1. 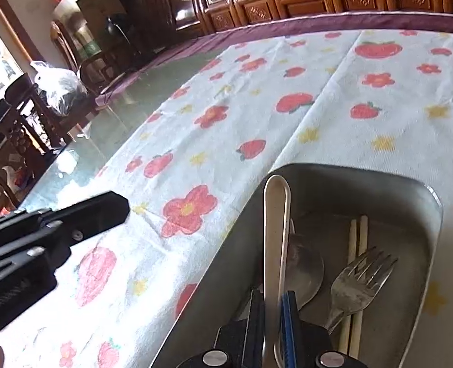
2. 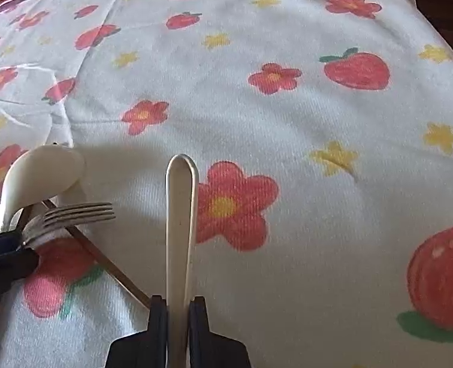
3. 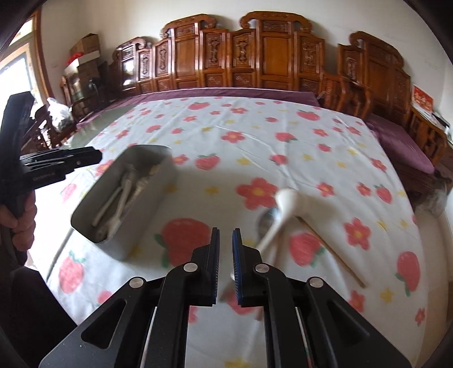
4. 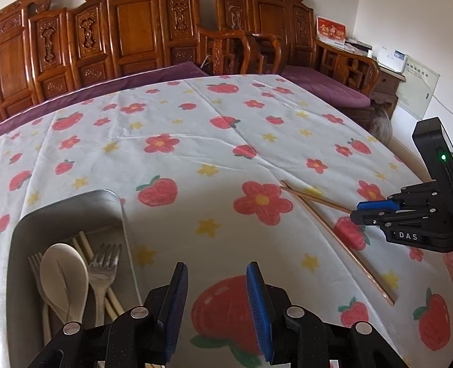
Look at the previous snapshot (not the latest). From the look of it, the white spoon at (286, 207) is 229 mm from the camera.
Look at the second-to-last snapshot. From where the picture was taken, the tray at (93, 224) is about 247 mm away.
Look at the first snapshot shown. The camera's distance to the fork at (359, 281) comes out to 161 mm.
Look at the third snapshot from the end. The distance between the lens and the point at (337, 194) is 185 mm.
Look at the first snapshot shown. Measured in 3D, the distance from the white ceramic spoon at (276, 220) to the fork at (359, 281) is 72 mm.
